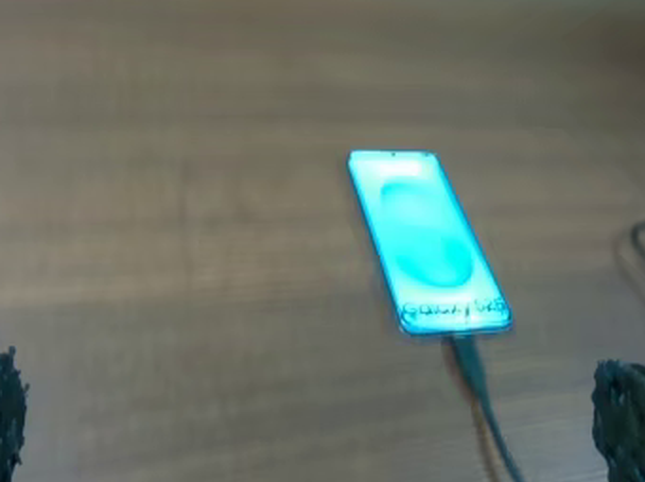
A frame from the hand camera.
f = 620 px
fingertip-to-phone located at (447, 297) lateral offset (inches; positive means left) ... -2.9
